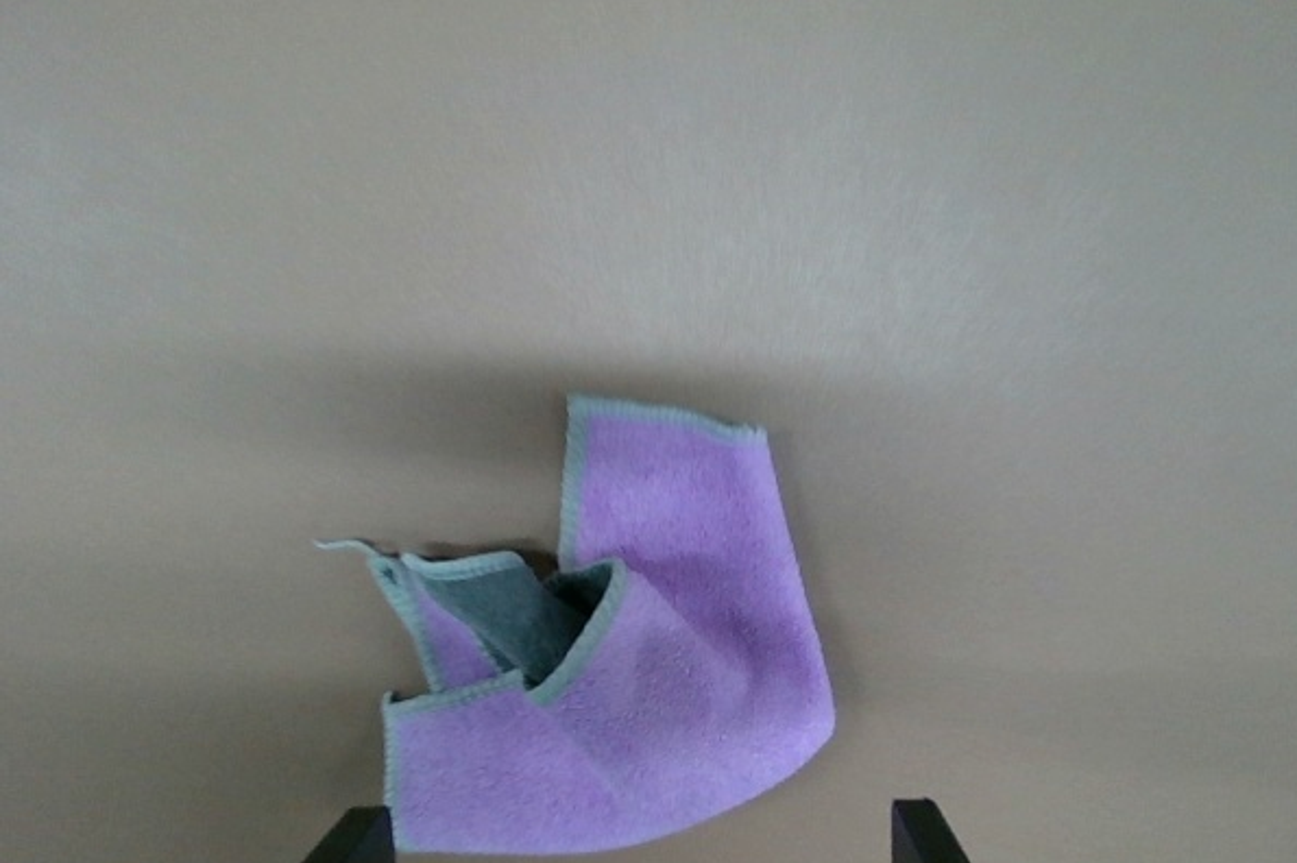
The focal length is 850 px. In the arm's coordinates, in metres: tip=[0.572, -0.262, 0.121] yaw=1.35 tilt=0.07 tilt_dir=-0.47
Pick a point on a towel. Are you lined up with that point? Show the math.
Towel: pixel (622, 698)
Going straight down, the gripper lands at: (671, 629)
Offset right in the picture ≈ -0.016 m
Offset up in the picture ≈ -0.019 m
Picture right, in the arm's axes = (cos(yaw), sin(yaw)) = (cos(1.35), sin(1.35)) = (0.219, 0.976)
Picture up, in the arm's axes = (-sin(yaw), cos(yaw)) = (-0.976, 0.219)
Move = offset right × picture right + offset up × picture up = -0.016 × (0.219, 0.976) + (-0.019) × (-0.976, 0.219) = (0.015, -0.020) m
Goal = tip + move = (0.572, -0.262) + (0.015, -0.020) = (0.587, -0.282) m
Length of the move = √(0.015² + (-0.020)²) = 0.025 m
Lined up (within 0.02 m)? 0.025 ≥ 0.02, so no
